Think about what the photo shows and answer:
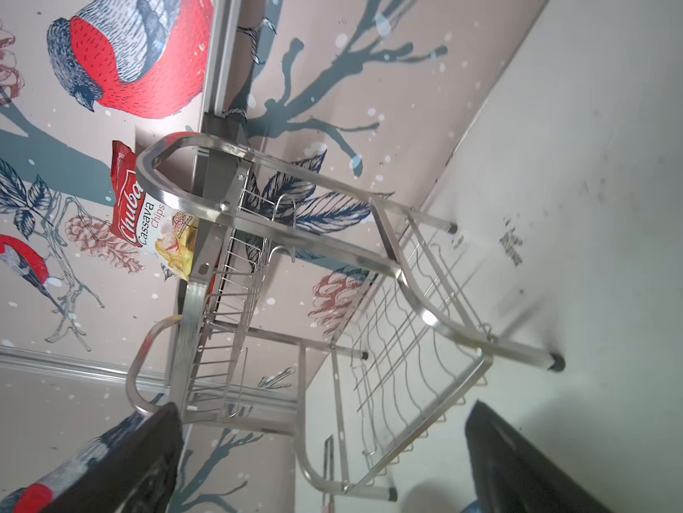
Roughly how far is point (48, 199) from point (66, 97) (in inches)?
8.55

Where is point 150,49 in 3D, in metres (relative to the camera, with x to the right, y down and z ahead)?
(-0.299, -0.302, 0.426)

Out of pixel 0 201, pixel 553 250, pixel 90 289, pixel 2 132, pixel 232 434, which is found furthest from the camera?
pixel 232 434

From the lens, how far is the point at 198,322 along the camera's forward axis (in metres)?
0.201

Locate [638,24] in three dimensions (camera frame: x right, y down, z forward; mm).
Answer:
(291, -214, 298)

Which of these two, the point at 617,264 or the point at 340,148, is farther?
the point at 340,148

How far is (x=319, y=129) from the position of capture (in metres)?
0.523

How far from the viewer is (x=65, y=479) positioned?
0.655 m

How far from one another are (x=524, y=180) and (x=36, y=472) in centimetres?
113.5

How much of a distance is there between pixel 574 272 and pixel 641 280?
0.049 m

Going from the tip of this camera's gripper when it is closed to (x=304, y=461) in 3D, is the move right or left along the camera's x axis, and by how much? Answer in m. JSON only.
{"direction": "left", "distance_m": 0.048}

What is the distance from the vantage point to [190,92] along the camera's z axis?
0.467 meters

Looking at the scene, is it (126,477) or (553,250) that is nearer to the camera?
(126,477)

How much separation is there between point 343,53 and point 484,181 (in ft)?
0.948

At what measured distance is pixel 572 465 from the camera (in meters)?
0.256

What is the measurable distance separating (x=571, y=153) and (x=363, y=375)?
49.4 cm

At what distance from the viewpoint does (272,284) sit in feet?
2.387

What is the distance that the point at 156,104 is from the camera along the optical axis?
0.471 metres

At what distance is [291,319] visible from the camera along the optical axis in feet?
2.622

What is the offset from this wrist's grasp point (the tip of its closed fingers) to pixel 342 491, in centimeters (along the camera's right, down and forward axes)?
(0.6, 25.7, 31.1)

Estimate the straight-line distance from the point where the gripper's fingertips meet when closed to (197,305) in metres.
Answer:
0.136

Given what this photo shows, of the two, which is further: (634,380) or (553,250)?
(553,250)

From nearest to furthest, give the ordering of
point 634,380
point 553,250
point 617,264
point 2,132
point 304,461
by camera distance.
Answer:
point 634,380, point 617,264, point 553,250, point 304,461, point 2,132

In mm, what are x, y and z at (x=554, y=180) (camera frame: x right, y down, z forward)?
(238, -80, 336)

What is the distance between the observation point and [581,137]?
32.1 centimetres

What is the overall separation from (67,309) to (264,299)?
505 millimetres

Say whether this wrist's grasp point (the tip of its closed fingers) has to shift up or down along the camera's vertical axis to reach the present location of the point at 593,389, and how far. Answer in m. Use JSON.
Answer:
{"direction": "down", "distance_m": 0.055}
